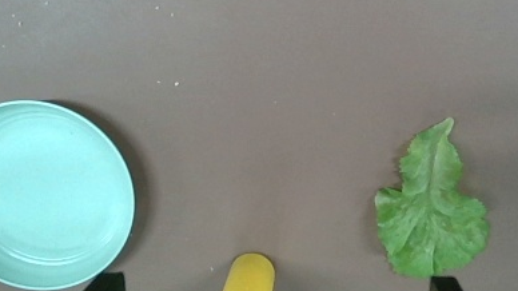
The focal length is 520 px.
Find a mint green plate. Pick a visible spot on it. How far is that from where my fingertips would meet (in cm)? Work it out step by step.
Where the fingertips would meet: at (283, 287), depth ≈ 16.4 cm
Mint green plate: at (34, 187), depth ≈ 53.0 cm
Forward = object depth - fingertip depth = 53.0 - 16.4 = 36.6 cm
Right of the fingertips ≈ -28.2 cm
Down from the fingertips ≈ 3.1 cm
Straight-line distance = √(forward² + right² + down²) = √(36.6² + (-28.2)² + 3.1²) = 46.3 cm
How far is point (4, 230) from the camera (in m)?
0.537
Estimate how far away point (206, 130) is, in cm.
52.8
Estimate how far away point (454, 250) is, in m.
0.542
